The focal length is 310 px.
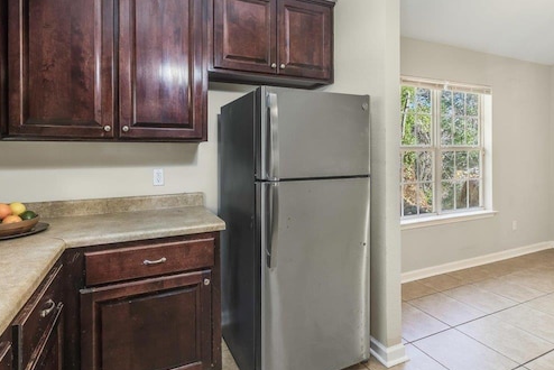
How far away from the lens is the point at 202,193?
225 centimetres

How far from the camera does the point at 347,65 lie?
2.19 m

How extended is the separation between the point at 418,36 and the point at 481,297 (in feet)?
8.31

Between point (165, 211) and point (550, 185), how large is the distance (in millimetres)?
4974

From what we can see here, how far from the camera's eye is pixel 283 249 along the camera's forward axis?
1650mm

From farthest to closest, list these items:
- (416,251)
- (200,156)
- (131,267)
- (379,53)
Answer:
(416,251)
(200,156)
(379,53)
(131,267)

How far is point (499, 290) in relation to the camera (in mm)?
3066

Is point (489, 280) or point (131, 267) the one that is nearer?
point (131, 267)

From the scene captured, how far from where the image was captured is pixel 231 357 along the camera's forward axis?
2.07m

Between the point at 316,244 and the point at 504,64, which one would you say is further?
the point at 504,64

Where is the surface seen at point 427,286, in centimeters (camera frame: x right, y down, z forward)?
(146, 97, 315)

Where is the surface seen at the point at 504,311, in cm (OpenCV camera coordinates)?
(186, 102, 269)

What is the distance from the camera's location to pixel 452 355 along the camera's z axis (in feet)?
6.93

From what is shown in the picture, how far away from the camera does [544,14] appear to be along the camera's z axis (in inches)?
118

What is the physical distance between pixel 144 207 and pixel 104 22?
1.13m

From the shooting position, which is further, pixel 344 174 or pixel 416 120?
pixel 416 120

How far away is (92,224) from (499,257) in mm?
4343

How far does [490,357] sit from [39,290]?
8.23ft

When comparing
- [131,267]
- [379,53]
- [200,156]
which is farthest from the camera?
[200,156]

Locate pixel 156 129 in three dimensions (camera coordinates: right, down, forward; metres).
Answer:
(-0.71, -0.33, 1.79)

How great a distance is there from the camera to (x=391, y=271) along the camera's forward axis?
1.99 meters

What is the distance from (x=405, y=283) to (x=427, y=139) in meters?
1.53

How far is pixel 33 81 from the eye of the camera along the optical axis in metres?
1.54
